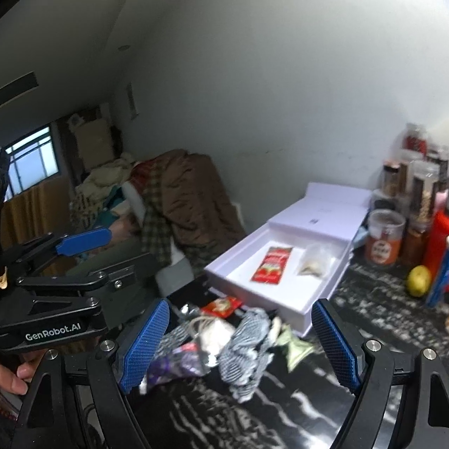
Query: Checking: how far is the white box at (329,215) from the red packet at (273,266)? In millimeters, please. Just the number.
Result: 215
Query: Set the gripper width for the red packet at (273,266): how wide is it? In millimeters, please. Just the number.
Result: 53
